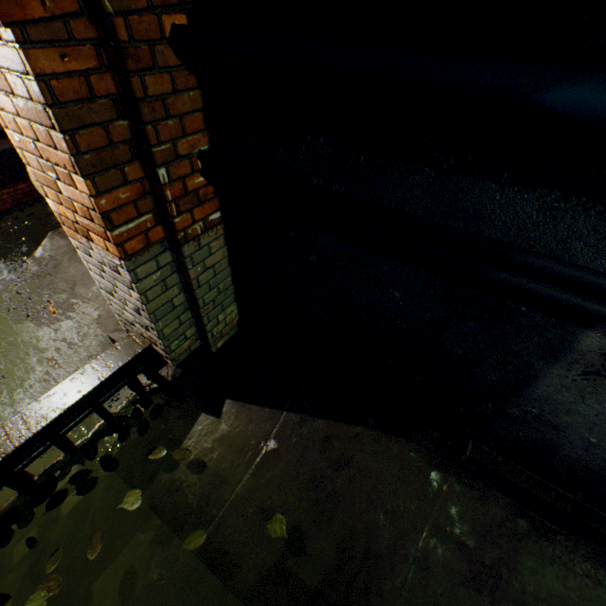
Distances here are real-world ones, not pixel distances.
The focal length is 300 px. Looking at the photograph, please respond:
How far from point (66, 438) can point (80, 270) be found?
2169mm

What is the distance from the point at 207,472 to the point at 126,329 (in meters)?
1.41

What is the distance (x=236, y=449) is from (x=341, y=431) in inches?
33.9

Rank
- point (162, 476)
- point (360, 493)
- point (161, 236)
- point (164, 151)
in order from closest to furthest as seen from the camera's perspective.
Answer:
point (164, 151), point (161, 236), point (360, 493), point (162, 476)

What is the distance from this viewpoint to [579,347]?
1.28 meters

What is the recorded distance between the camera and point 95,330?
3.22 m

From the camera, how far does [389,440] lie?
225 cm

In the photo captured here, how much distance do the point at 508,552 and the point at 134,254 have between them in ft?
9.61

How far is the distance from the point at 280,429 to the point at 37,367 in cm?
250

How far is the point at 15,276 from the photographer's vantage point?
150 inches

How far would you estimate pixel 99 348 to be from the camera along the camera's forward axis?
3088 millimetres

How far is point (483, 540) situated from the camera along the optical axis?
1.94 meters

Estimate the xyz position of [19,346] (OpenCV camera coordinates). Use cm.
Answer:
(-294, 45, 314)

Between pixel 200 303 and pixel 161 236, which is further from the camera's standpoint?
pixel 200 303

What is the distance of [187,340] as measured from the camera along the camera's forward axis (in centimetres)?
251

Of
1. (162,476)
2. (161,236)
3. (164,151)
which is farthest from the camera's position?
(162,476)

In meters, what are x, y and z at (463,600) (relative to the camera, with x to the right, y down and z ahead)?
(0.98, 1.82, 1.85)

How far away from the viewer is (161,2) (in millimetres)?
1204

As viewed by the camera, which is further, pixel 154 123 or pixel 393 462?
pixel 393 462

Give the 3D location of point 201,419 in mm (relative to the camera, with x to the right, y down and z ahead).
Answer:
(-875, 1005, 2604)

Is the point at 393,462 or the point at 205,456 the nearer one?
the point at 393,462

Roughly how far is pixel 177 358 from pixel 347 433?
4.88 feet

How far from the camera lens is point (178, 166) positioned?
1.60m
